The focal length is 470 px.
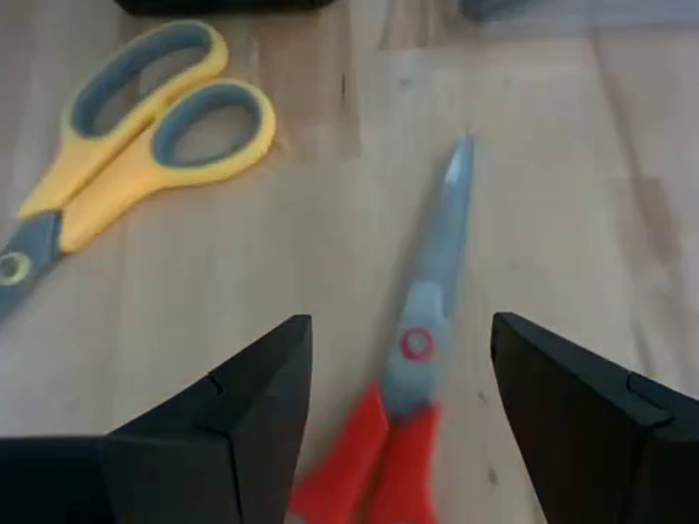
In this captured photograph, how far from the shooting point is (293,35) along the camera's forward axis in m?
0.195

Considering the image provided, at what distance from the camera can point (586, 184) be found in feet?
0.558

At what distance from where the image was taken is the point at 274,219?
0.173 metres

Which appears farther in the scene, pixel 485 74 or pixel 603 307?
pixel 485 74

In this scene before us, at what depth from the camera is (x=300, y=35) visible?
19.5 centimetres

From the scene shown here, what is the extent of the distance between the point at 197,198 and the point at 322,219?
0.047 metres

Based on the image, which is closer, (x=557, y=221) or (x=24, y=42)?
(x=557, y=221)

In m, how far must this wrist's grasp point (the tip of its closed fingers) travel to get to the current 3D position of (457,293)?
0.058

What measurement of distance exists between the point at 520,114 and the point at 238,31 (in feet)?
0.394

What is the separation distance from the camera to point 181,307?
0.542 ft

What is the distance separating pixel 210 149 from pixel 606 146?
150 mm

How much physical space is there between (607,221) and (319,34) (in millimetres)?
135

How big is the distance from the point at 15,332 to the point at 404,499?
14.1 centimetres

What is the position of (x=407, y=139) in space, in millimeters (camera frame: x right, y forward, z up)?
(22, 179, 47)

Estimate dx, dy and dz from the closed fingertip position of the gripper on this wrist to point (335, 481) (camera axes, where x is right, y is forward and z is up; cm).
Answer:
(-1.9, 3.1, -4.7)

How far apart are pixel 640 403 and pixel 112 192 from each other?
0.170m

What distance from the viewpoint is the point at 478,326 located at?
0.518 ft

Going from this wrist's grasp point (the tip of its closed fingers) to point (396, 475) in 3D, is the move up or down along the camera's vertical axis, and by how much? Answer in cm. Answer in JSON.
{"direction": "down", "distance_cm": 4.5}

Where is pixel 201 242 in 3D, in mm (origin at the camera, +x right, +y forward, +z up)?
(-53, 172, 7)

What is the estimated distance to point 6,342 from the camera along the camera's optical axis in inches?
6.50

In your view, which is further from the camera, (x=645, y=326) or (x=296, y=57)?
(x=296, y=57)

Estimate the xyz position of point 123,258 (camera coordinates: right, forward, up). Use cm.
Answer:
(-8.1, 17.1, 0.1)

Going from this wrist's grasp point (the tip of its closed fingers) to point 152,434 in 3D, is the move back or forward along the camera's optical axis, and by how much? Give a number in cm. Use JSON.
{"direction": "back", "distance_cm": 5.1}

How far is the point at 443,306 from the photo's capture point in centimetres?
15.8

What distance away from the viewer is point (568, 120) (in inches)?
7.00
